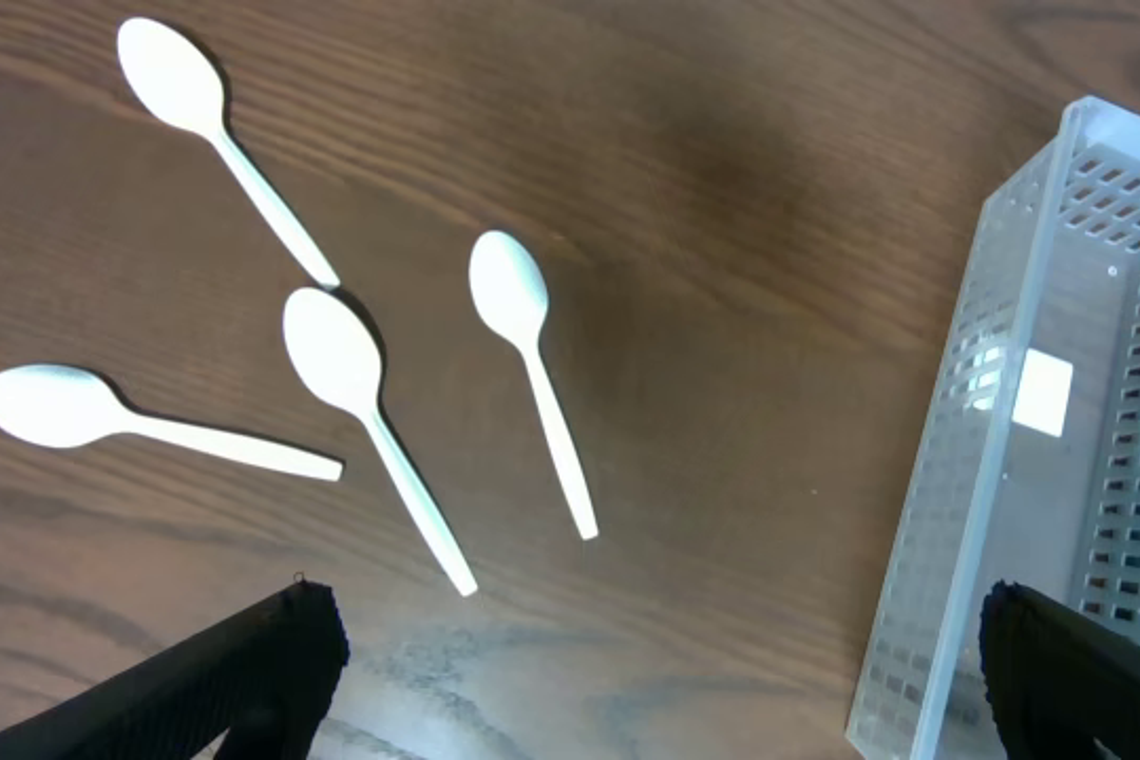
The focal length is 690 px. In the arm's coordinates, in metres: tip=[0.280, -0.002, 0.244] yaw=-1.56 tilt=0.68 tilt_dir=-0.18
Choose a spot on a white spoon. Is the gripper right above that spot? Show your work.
White spoon: pixel (509, 292)
Going straight down, the gripper lands at: (571, 550)
Gap right in the image ≈ -0.037 m
Gap up in the image ≈ 0.130 m
Image right, in the arm's axes = (cos(yaw), sin(yaw)) = (cos(-1.56), sin(-1.56)) = (0.011, -1.000)
Image up, in the arm's axes = (-sin(yaw), cos(yaw)) = (1.000, 0.011)
Move = gap right * image right + gap up * image up = -0.037 * (0.011, -1.000) + 0.130 * (1.000, 0.011) = (0.130, 0.038) m
Target = tip + move = (0.280, -0.002) + (0.130, 0.038) = (0.410, 0.036) m
Distance to move = sqrt(0.130^2 + 0.038^2) = 0.135 m
Lined up (within 0.02 m)? 0.135 >= 0.02, so no
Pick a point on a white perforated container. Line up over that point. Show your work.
White perforated container: pixel (1086, 499)
Going straight down, the gripper lands at: (571, 550)
Gap right in the image ≈ 0.286 m
Gap up in the image ≈ 0.030 m
Image right, in the arm's axes = (cos(yaw), sin(yaw)) = (cos(-1.56), sin(-1.56)) = (0.011, -1.000)
Image up, in the arm's axes = (-sin(yaw), cos(yaw)) = (1.000, 0.011)
Move = gap right * image right + gap up * image up = 0.286 * (0.011, -1.000) + 0.030 * (1.000, 0.011) = (0.033, -0.286) m
Target = tip + move = (0.280, -0.002) + (0.033, -0.286) = (0.313, -0.288) m
Distance to move = sqrt(0.033^2 + (-0.286)^2) = 0.288 m
Lined up before the move (within 0.02 m)? 0.288 >= 0.02, so no
